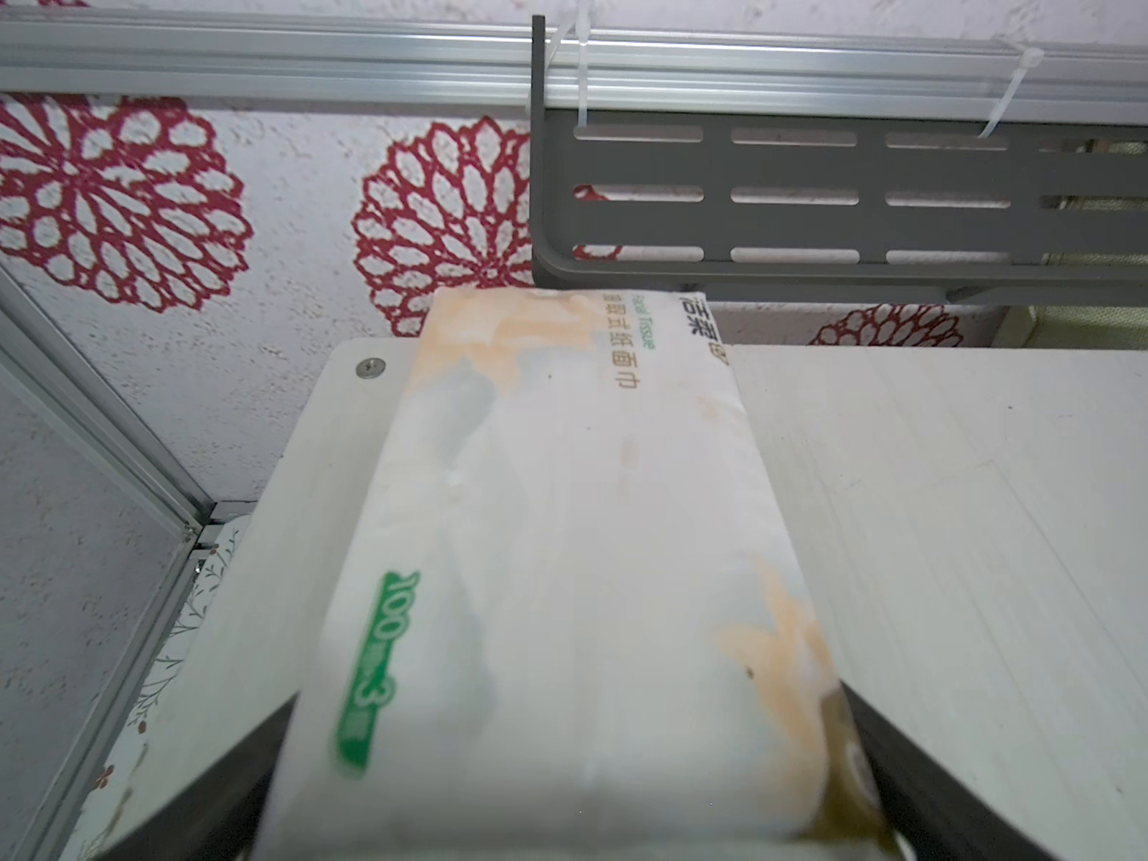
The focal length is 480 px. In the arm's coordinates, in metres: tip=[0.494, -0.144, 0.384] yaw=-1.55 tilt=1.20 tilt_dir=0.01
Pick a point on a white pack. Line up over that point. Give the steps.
White pack: pixel (565, 485)
Spot straight below the gripper: (586, 698)
Offset right in the picture ≈ -0.005 m
Offset up in the picture ≈ 0.028 m
Picture right, in the arm's axes = (cos(yaw), sin(yaw)) = (cos(-1.55), sin(-1.55)) = (0.021, -1.000)
Picture up, in the arm's axes = (-sin(yaw), cos(yaw)) = (1.000, 0.021)
Move = offset right × picture right + offset up × picture up = -0.005 × (0.021, -1.000) + 0.028 × (1.000, 0.021) = (0.028, 0.006) m
Goal = tip + move = (0.494, -0.144) + (0.028, 0.006) = (0.522, -0.138) m
Length of the move = √(0.028² + 0.006²) = 0.029 m
Already lined up (within 0.02 m)? 0.029 ≥ 0.02, so no
